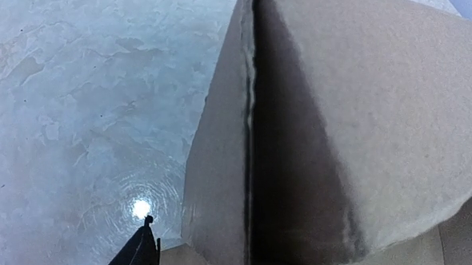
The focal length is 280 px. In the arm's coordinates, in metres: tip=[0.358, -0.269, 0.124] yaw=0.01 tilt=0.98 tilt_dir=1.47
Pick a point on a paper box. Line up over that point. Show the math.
Paper box: at (330, 155)
Where the gripper would land: (194, 240)
Offset right in the image ≈ 0.010 m
Offset up in the image ≈ 0.011 m
Image right, in the arm's axes = (cos(yaw), sin(yaw)) = (cos(0.01), sin(0.01)) = (1.000, 0.010)
Image up, in the arm's axes = (-sin(yaw), cos(yaw)) = (-0.010, 1.000)
Move = offset right × image right + offset up × image up = 0.010 × (1.000, 0.010) + 0.011 × (-0.010, 1.000) = (0.010, 0.011) m
Goal = tip + move = (0.358, -0.269) + (0.010, 0.011) = (0.368, -0.258) m
Distance to move = √(0.010² + 0.011²) = 0.015 m
Lined up already (within 0.02 m)? 0.015 < 0.02, so yes
